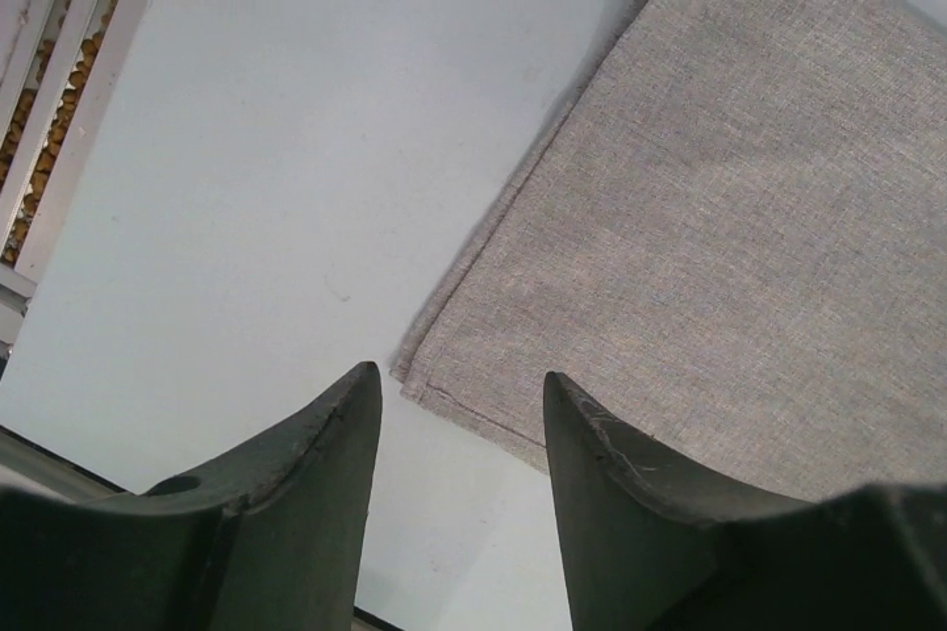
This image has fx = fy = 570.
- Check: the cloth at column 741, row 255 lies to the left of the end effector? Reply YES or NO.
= NO.
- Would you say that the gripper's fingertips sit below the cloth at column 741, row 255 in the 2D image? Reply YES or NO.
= YES.
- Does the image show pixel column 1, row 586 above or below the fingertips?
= Below.
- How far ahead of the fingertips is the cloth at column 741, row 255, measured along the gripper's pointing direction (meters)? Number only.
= 0.102
